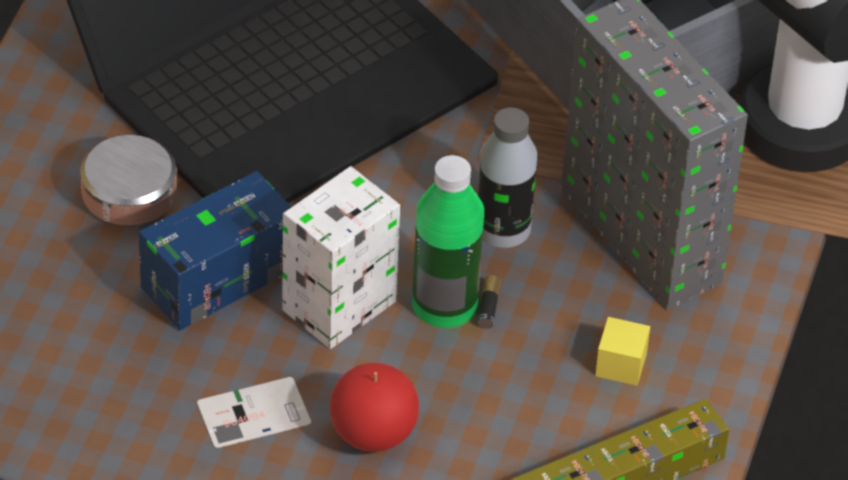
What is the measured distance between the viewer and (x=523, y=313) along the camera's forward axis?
3.155 m

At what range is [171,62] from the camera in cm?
332.3

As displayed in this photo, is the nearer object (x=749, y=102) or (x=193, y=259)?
(x=193, y=259)

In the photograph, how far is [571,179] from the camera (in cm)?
322.3

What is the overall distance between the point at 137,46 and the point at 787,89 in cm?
59.4

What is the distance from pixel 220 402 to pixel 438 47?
0.457 m

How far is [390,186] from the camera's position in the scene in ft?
10.655

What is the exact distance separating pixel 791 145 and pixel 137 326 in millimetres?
613

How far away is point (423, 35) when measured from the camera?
132.16 inches

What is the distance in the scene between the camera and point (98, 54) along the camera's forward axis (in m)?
3.285

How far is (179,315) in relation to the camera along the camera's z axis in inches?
122.51

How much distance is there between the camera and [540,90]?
131.14 inches

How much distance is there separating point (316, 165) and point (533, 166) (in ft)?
0.716

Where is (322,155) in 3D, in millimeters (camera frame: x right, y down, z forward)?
(-91, -76, 3253)

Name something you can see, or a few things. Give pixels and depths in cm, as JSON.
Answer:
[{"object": "card", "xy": [253, 412], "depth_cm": 307.1}, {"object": "box", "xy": [652, 151], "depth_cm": 306.3}]

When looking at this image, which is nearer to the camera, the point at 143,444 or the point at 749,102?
the point at 143,444

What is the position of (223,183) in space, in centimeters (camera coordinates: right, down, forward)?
(-17.9, -5.1, 322.7)
